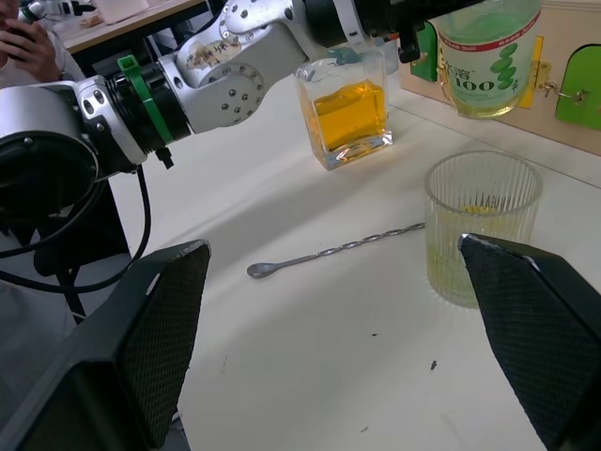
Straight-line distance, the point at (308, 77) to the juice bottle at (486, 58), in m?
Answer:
around 0.189 meters
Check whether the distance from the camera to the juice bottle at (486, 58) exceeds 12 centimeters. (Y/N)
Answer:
Y
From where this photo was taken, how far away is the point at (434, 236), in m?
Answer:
around 0.253 meters
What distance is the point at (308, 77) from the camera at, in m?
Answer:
around 0.392 meters
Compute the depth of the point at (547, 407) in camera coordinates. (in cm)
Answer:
around 6.9 centimeters
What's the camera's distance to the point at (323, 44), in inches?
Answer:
around 10.2 inches
